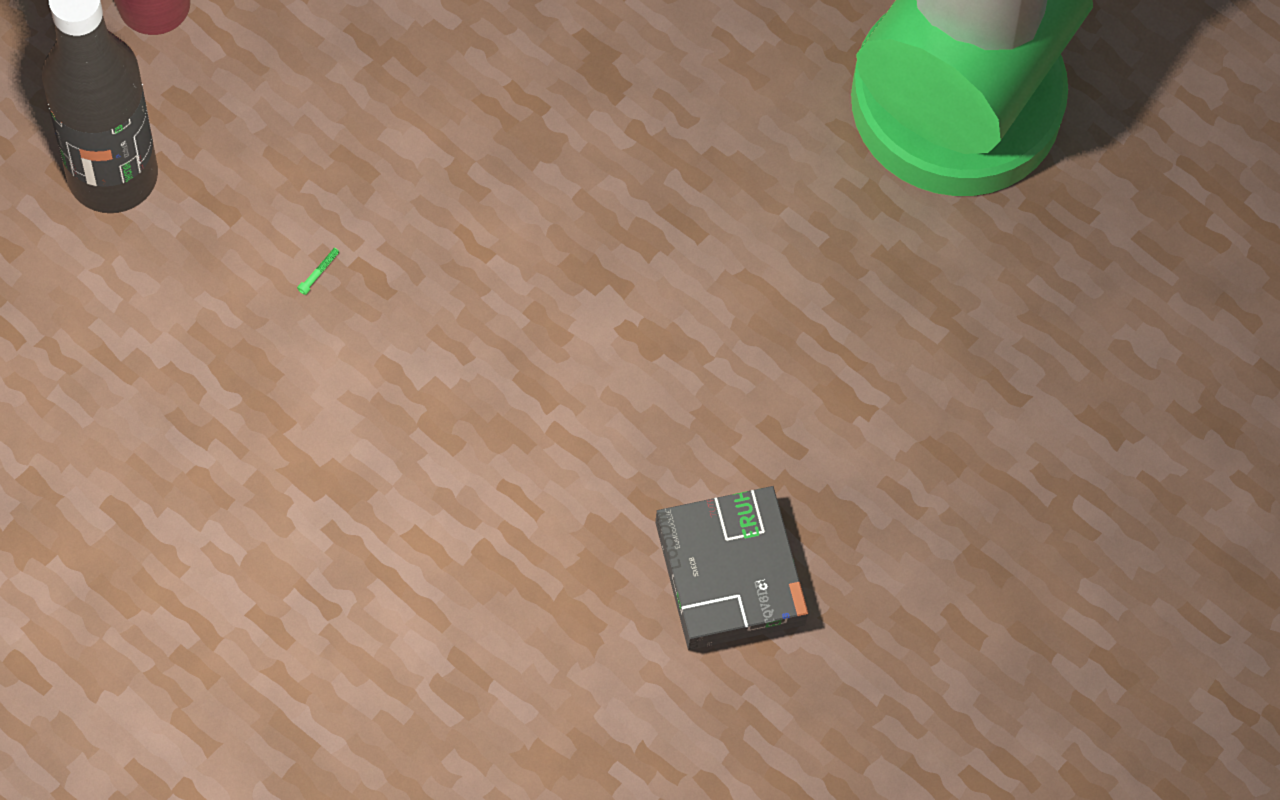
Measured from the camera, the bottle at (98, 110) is 7.2 ft away.
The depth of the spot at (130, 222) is 7.6 ft.
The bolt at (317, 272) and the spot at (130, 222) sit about 0.4 ft from each other.
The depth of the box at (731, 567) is 7.2 ft.
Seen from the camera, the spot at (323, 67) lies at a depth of 7.7 ft.
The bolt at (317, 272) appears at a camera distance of 7.5 ft.
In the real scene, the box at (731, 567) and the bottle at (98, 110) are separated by 1.6 ft, point to point.
